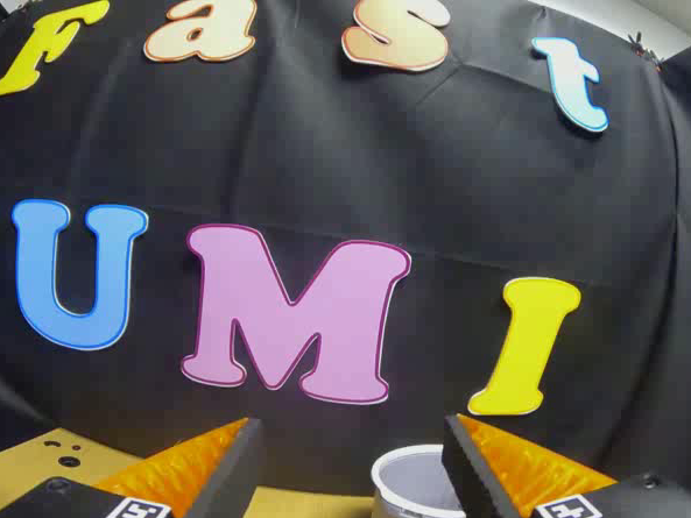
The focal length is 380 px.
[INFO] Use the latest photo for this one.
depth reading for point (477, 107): 0.53 m.
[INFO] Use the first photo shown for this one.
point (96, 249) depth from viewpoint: 0.55 m.
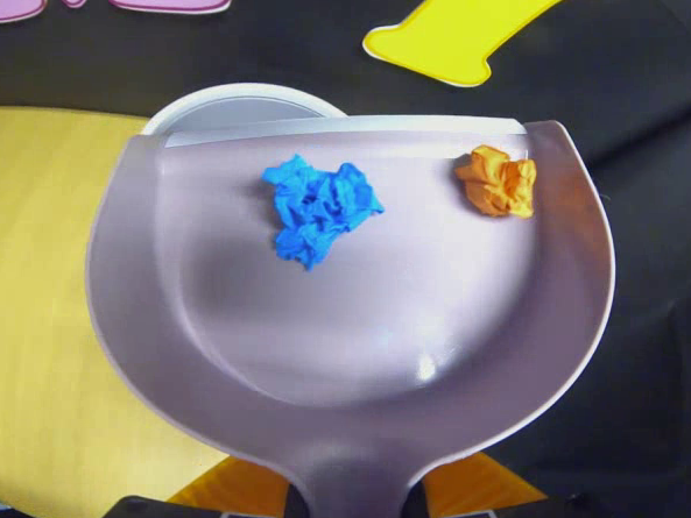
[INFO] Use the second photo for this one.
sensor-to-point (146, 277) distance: 0.15 m.
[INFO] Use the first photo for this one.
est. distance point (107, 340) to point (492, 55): 0.89 m.
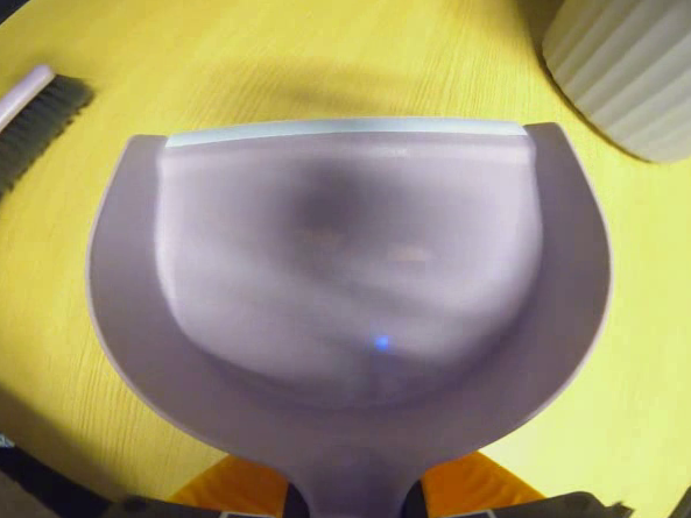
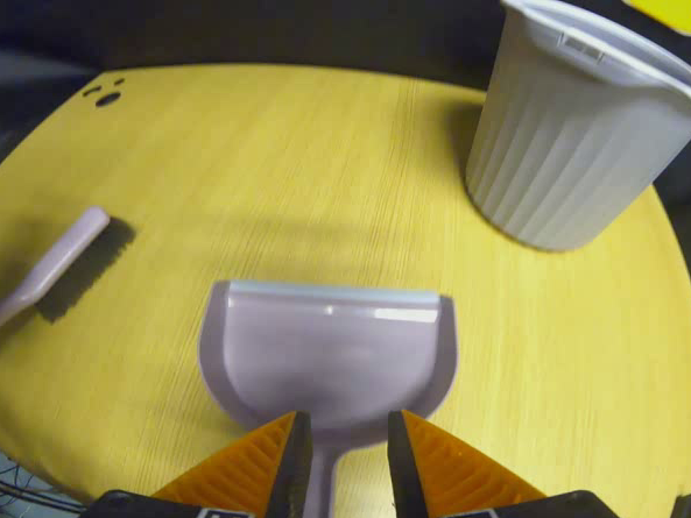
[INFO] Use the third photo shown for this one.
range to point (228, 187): 0.17 m.
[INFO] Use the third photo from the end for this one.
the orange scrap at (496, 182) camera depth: 0.15 m.
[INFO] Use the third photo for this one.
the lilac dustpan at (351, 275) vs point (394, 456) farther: The lilac dustpan at (351, 275).
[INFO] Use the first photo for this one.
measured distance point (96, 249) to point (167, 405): 0.35 m.
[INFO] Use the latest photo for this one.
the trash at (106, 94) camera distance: 0.62 m.
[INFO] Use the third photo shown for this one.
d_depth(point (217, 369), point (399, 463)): 0.05 m.
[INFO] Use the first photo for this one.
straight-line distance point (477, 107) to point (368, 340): 0.46 m.
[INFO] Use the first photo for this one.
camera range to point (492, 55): 0.52 m.
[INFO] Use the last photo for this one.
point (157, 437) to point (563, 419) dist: 0.40 m.
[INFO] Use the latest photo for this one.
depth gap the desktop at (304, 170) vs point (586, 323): 0.12 m.
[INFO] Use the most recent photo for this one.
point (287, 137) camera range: 0.51 m.
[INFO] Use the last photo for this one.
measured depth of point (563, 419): 0.30 m.
